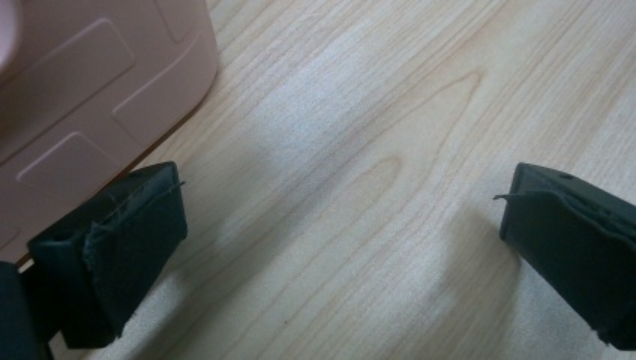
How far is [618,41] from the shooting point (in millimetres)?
126

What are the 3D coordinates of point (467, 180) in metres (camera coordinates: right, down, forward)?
(0.047, 0.000, 0.102)

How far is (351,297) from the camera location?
0.291 ft

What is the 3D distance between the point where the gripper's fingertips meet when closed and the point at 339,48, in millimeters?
53

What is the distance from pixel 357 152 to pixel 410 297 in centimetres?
4.6

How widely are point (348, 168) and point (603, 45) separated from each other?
0.113 meters

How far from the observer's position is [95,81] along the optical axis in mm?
72

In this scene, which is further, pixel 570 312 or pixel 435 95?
pixel 435 95

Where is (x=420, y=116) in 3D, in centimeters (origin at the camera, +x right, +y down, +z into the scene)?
(3.5, -2.2, 11.1)

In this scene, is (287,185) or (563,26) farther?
(563,26)

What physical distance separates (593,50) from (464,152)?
2.86 inches

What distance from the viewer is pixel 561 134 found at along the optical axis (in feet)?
0.359

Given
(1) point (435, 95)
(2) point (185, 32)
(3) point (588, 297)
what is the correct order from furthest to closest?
(1) point (435, 95), (2) point (185, 32), (3) point (588, 297)

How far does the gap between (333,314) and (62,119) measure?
0.262ft

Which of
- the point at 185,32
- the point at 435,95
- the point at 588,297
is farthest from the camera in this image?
the point at 435,95

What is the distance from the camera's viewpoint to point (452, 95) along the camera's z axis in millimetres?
115

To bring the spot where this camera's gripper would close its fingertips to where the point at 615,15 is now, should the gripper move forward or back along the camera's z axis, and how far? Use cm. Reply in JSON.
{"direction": "forward", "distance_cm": 1.9}

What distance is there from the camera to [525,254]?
0.080m

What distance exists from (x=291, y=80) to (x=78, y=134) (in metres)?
0.067

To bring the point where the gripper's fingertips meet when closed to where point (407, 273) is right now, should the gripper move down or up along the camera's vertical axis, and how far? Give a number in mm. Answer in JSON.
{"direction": "down", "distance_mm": 24}

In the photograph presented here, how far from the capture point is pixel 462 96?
0.376ft

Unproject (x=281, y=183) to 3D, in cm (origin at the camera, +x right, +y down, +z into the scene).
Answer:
(-1.1, 0.1, 10.1)

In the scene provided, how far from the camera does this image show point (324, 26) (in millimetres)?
127

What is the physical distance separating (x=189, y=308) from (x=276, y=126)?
0.060m

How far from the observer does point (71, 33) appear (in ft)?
0.203

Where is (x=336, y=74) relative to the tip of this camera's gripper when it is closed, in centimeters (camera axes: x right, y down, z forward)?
(-0.3, -4.0, 0.6)

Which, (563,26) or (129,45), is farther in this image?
(563,26)
